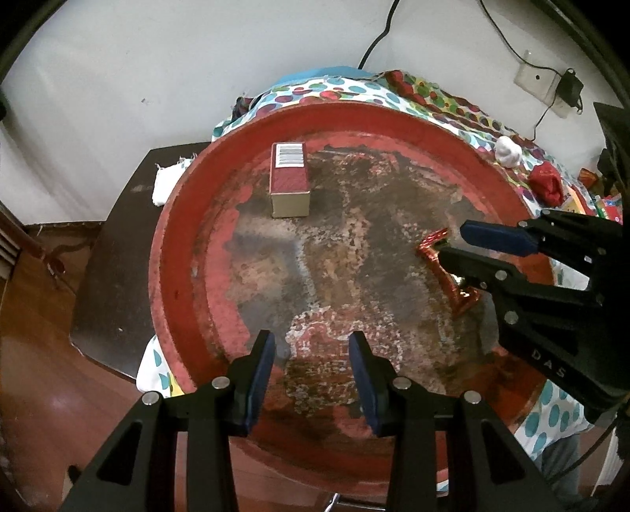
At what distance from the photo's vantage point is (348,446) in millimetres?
117

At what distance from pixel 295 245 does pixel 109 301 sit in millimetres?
354

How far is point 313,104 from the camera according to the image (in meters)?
0.205

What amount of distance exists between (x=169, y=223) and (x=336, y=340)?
13.5 cm

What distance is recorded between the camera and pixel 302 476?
0.266ft

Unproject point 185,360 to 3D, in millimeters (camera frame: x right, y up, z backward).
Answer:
(-65, -46, -107)

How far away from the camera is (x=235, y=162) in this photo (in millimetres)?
198

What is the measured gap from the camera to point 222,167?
18.8 cm

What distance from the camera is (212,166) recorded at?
17.6cm

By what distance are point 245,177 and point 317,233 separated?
0.298 feet

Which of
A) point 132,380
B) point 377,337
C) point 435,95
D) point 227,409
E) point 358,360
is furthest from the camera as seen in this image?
point 435,95

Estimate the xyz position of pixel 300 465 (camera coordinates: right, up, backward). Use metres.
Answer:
(-0.005, -0.089, -0.085)

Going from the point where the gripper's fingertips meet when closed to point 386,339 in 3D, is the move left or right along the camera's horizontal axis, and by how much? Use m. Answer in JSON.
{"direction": "right", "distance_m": 0.050}

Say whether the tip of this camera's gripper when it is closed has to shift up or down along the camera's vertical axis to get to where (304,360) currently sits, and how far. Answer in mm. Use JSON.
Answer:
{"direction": "down", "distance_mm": 20}

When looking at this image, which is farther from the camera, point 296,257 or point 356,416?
point 296,257

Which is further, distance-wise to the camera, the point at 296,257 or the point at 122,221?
the point at 122,221

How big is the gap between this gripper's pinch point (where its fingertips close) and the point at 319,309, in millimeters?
29

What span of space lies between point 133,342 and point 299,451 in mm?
309

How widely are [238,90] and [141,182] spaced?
28.2 centimetres

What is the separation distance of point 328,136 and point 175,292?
0.215 meters

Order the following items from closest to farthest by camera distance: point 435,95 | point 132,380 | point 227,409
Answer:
point 227,409
point 132,380
point 435,95

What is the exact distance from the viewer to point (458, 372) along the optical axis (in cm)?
13.8

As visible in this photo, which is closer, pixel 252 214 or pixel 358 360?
pixel 358 360

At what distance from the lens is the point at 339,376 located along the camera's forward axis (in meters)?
0.138

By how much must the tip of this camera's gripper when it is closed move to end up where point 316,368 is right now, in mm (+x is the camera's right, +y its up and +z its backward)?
(4, -25, -10)

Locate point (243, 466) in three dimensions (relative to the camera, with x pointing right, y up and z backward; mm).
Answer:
(-252, -725, -658)

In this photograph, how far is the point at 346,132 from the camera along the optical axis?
237 mm
